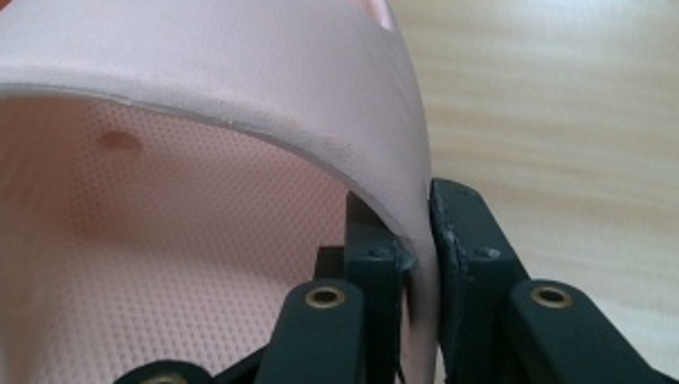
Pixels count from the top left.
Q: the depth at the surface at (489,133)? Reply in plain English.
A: Approximately 9.8in.
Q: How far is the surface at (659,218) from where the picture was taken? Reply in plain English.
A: Looks like 8.4in.
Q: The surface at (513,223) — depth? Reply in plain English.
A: 8.9in.
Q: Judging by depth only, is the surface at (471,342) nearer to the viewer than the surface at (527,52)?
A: yes
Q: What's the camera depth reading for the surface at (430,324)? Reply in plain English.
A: 3.5in.
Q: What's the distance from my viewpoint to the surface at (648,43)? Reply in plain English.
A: Depth: 9.8in.
